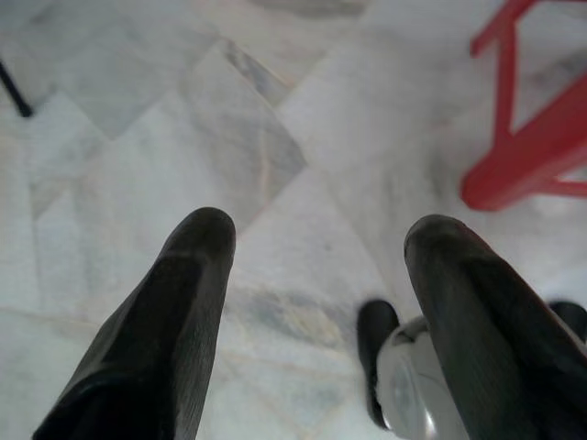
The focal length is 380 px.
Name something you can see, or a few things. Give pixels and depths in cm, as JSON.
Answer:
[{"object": "marble floor", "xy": [276, 119], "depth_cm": 68.9}]

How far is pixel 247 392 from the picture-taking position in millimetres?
594

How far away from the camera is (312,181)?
0.659m

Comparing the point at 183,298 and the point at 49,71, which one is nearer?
the point at 183,298

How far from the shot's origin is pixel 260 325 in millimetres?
613

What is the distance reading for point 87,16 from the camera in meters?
0.856

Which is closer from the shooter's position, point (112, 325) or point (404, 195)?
point (112, 325)

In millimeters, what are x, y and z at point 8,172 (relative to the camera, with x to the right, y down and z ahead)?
(-608, -91, 774)

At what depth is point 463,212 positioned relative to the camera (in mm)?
622

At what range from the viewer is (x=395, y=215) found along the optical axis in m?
0.632

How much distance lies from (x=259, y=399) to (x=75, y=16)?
92.7 cm

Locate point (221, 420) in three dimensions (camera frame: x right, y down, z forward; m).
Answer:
(-0.122, 0.329, 0.592)

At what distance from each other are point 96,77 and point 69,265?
42.8cm

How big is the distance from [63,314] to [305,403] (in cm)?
46.2

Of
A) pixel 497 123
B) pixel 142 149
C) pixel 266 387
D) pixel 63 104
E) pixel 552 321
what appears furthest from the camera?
pixel 63 104

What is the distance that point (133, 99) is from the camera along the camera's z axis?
789mm

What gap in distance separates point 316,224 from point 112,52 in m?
0.622

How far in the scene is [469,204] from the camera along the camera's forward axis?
619 millimetres
